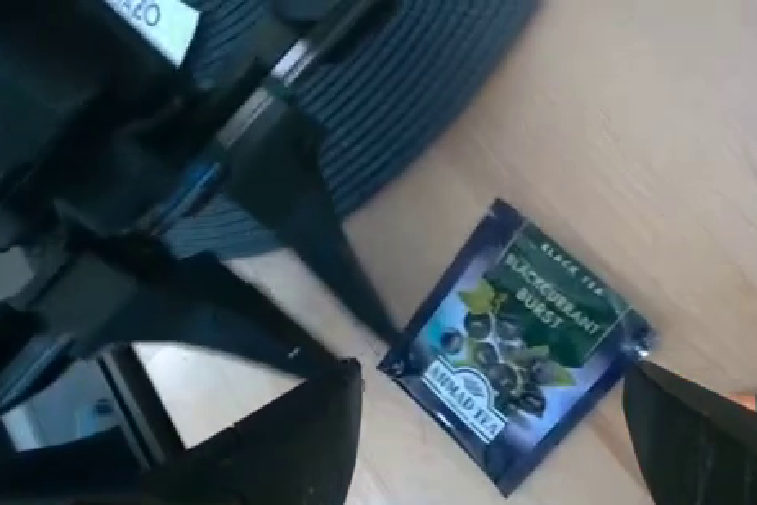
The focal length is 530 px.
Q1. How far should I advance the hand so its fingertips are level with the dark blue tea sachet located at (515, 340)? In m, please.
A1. 0.048

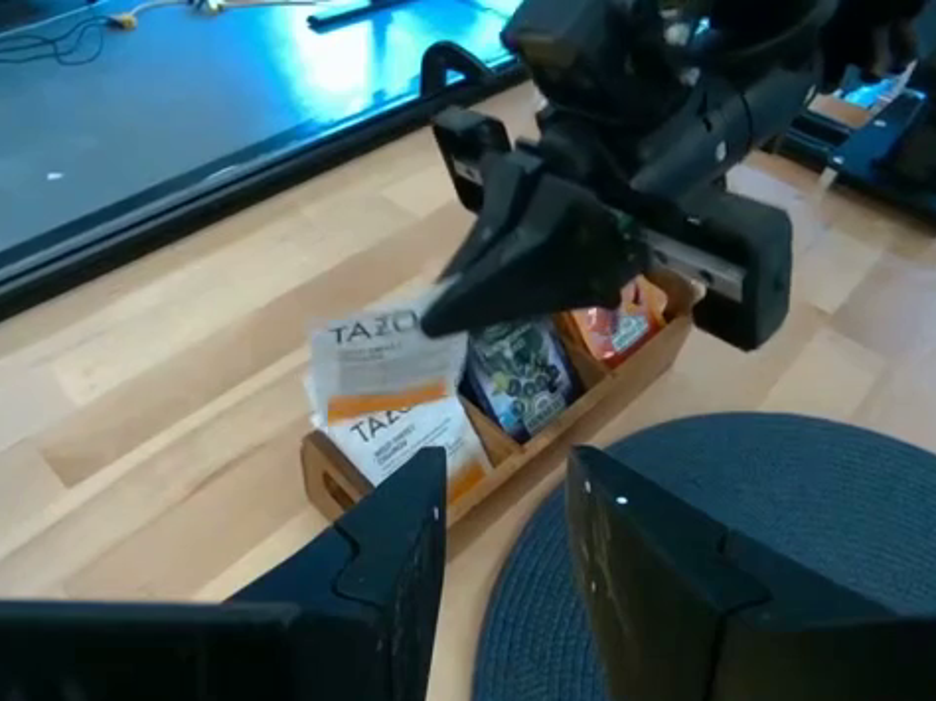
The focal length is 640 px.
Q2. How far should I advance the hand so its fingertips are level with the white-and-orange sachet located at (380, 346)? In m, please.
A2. 0.153

